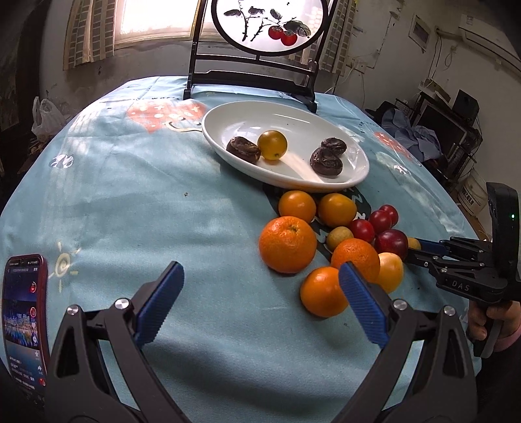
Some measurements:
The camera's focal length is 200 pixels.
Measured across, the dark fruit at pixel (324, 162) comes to 2 in.
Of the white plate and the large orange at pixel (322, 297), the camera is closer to the large orange.
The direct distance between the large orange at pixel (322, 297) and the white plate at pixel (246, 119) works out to 12 in.
